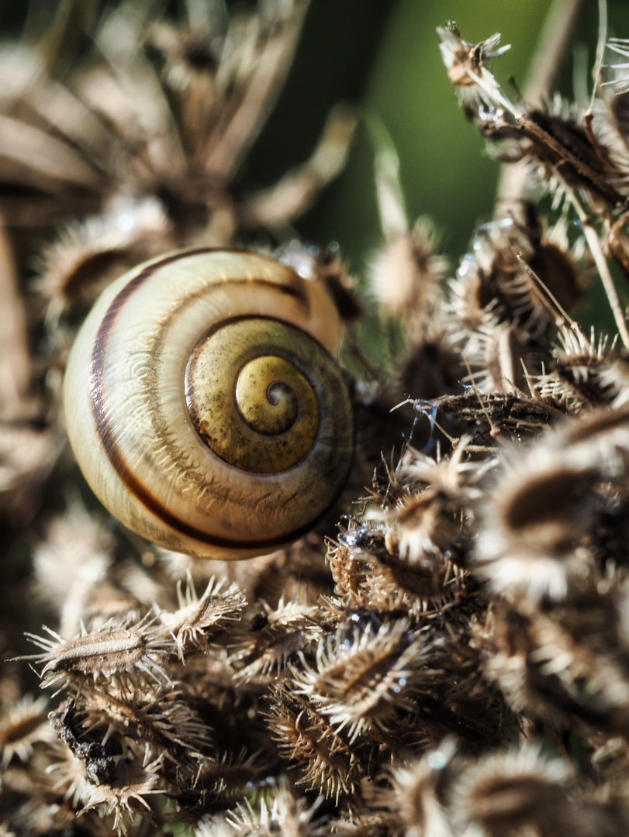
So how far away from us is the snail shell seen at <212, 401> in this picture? approx. 0.049 m
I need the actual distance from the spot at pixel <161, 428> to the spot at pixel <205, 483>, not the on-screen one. approx. 0.003 m
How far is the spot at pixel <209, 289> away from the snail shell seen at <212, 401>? approx. 0.006 m
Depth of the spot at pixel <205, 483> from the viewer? approx. 0.049 m
